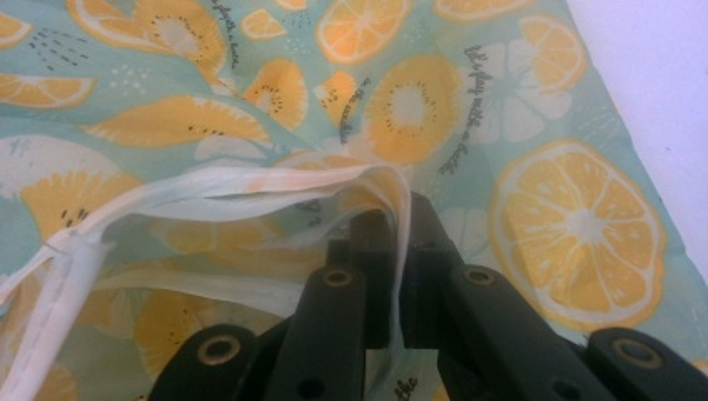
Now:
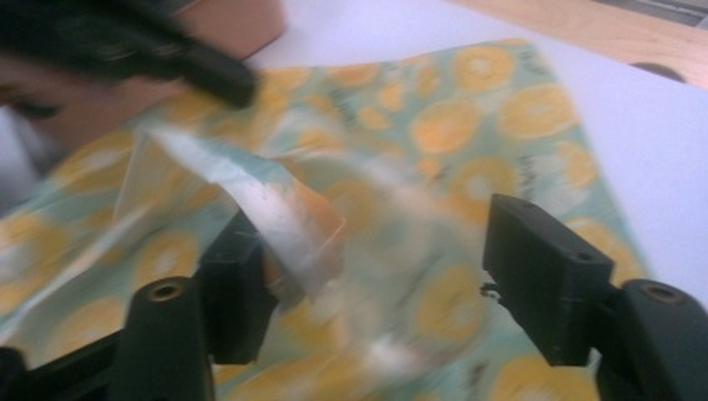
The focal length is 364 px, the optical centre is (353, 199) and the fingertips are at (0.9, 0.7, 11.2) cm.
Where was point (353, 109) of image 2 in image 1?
[237, 14]
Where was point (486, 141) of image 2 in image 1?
[420, 30]
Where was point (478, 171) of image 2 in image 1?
[407, 78]
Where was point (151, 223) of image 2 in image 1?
out of view
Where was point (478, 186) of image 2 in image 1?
[408, 101]
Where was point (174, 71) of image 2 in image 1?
out of view
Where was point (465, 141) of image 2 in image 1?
[390, 36]
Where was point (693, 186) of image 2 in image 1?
out of view
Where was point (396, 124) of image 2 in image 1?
[297, 29]
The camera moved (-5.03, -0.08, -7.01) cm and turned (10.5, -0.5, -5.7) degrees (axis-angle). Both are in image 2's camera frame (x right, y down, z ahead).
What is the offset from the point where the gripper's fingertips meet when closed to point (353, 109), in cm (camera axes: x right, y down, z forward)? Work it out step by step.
Match in image 1: (237, 14)
Lens distortion: small
Corrected for the turn = (237, 14) rotated by (-10.5, 0.5, 5.7) degrees = (263, 82)
Parallax in x = 263 - 353 = -90 px
Pixels from centre = 263 - 353 = -90 px
Depth = (focal length * move right - pixels from centre * move ahead) / parallax = (364 * (-5.03) - (-90) * (-7.01)) / (-90) = (-1830.92 - 630.9) / (-90) = -2461.82 / (-90) = 27.4 cm
Right of the camera = (x - centre x) * depth / focal length = (353 - 353) * 27.4 / 364 = 0.0 cm
Down from the camera = (y - centre y) * depth / focal length = (109 - 199) * 27.4 / 364 = -6.8 cm
Offset = (right, down, depth) - fingertips = (0.0, -6.8, 27.4) - (0.9, 0.7, 11.2) = (-0.9, -7.5, 16.2) cm
Is that point where the fingertips would close? no
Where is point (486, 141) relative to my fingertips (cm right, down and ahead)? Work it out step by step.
Match in image 1: (420, 30)
Lens distortion: small
Corrected for the turn = (420, 30) rotated by (-10.5, 0.5, 5.7) degrees = (431, 112)
Parallax in x = 431 - 486 = -55 px
Pixels from centre = 431 - 353 = 78 px
Depth = (focal length * move right - pixels from centre * move ahead) / parallax = (364 * (-5.03) - 78 * (-7.01)) / (-55) = (-1830.92 - (-546.78)) / (-55) = -1284.14 / (-55) = 23.3 cm
Right of the camera = (x - centre x) * depth / focal length = (486 - 353) * 23.3 / 364 = 8.5 cm
Down from the camera = (y - centre y) * depth / focal length = (141 - 199) * 23.3 / 364 = -3.7 cm
Offset = (right, down, depth) - fingertips = (8.5, -3.7, 23.3) - (0.9, 0.7, 11.2) = (7.6, -4.4, 12.1) cm
Is that point where the fingertips would close? no
